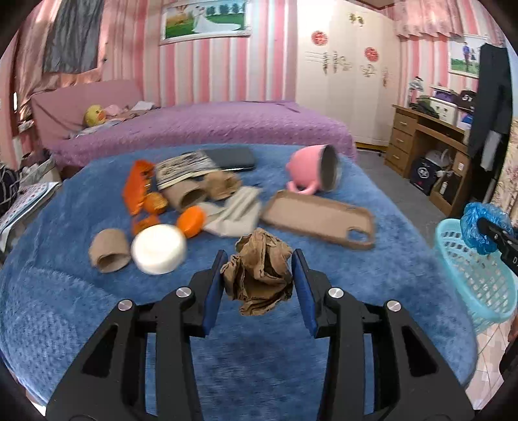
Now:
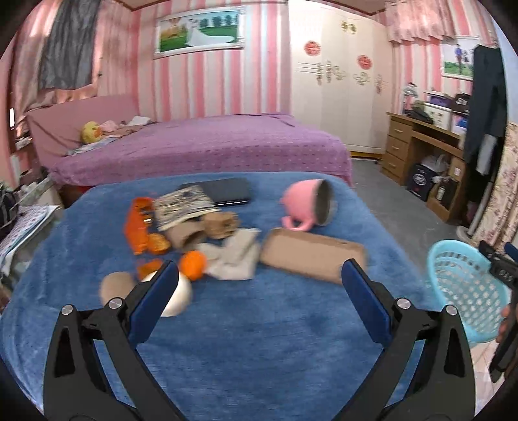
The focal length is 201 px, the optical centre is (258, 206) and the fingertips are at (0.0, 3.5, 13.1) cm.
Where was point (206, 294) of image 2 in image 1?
[202, 251]
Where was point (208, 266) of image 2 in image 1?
[206, 222]
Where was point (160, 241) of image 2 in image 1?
[158, 200]
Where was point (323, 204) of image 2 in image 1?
[329, 170]
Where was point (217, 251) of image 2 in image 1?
[217, 210]
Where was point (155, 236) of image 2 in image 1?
[154, 196]
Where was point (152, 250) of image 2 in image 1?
[149, 209]
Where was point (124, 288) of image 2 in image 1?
[115, 244]
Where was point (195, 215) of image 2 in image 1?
[196, 174]
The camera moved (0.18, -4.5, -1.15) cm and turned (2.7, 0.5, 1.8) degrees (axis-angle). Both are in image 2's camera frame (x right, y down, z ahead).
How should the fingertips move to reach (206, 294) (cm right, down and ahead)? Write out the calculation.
In image 1: (202, 251)
Lens distortion: too large to triangulate
Depth by eye: about 21.9 cm
Right of the camera: about -6.3 cm
Down from the camera: about 10.6 cm
From the fingertips = (right, down, depth) - fingertips = (-6.3, 10.6, 21.9) - (0.0, 3.5, 13.1) = (-6.3, 7.1, 8.8) cm
Between the fingers? no
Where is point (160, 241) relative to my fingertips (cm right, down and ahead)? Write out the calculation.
In image 1: (158, 200)
Lens distortion: too large to triangulate
Depth by eye: about 27.1 cm
Right of the camera: about -14.7 cm
Down from the camera: about 5.2 cm
From the fingertips = (right, down, depth) - fingertips = (-14.7, 5.2, 27.1) - (0.0, 3.5, 13.1) = (-14.7, 1.7, 14.0) cm
Between the fingers? no
